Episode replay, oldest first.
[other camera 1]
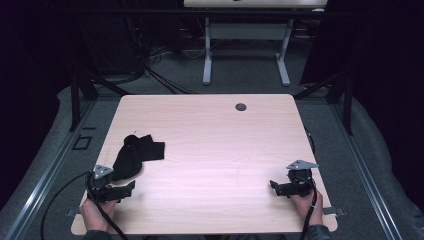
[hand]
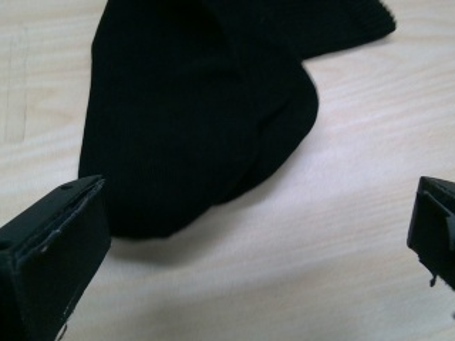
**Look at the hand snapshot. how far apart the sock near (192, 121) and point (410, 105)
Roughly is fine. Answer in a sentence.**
Measured point to point, the sock near (192, 121) and point (410, 105) are 12 cm apart.

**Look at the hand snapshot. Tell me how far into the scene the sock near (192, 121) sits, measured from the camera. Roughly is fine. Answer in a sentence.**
Relative to the camera, the sock near (192, 121) sits at a depth of 15 cm.

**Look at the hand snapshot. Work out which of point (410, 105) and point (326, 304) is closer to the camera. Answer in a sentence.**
Of point (410, 105) and point (326, 304), nearest the camera position is point (326, 304).

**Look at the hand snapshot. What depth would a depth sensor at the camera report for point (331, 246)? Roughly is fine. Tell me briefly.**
Point (331, 246) is at a depth of 13 cm.

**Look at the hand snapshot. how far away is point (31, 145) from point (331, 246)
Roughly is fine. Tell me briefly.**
Between point (331, 246) and point (31, 145), the distance is 15 cm.

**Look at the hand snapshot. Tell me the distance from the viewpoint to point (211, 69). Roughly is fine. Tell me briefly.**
The depth at point (211, 69) is 17 cm.

